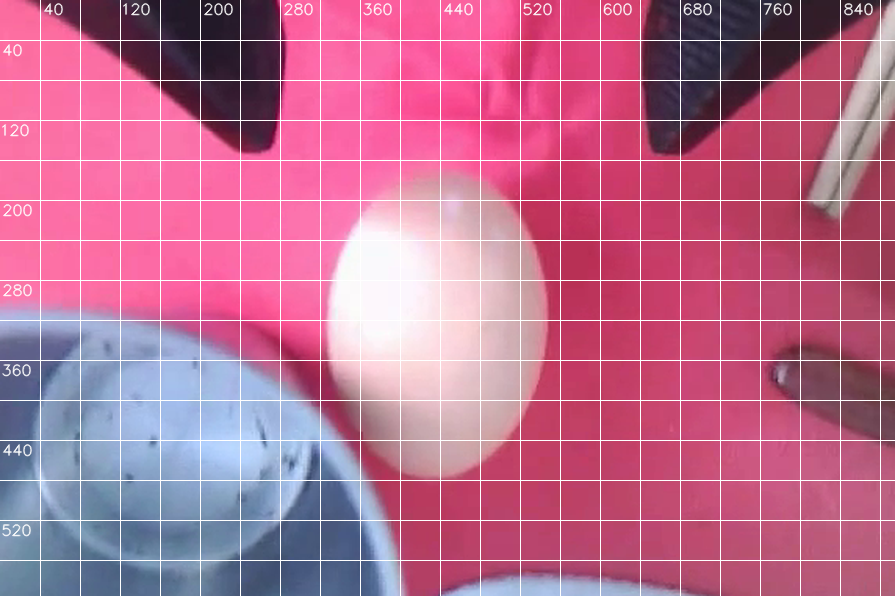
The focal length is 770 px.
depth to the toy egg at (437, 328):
13 centimeters
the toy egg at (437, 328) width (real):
4 centimeters
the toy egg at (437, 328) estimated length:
6 centimeters
